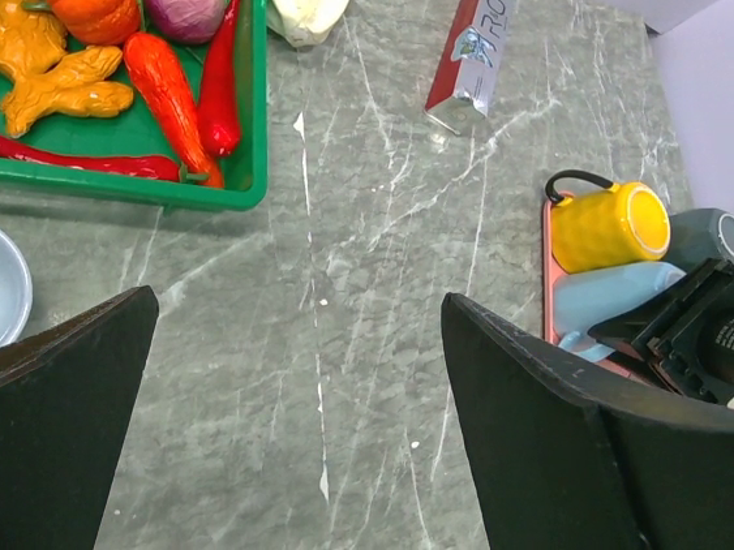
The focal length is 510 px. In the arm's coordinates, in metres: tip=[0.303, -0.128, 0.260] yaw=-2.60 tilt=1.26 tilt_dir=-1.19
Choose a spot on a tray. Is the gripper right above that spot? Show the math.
Tray: at (131, 133)
Where the gripper would land: (156, 371)
Offset right in the picture: about -0.041 m
Offset up in the picture: about 0.176 m
Picture right, in the arm's axes = (cos(yaw), sin(yaw)) = (cos(-2.60), sin(-2.60)) = (-0.857, -0.516)
Picture up, in the arm's axes = (-sin(yaw), cos(yaw)) = (0.516, -0.857)
Move = offset right * picture right + offset up * picture up = -0.041 * (-0.857, -0.516) + 0.176 * (0.516, -0.857) = (0.126, -0.130) m
Goal = tip + move = (0.303, -0.128) + (0.126, -0.130) = (0.429, -0.258) m
Length of the move = sqrt(0.126^2 + (-0.130)^2) = 0.181 m
Lined up (within 0.02 m)? 0.181 >= 0.02, so no
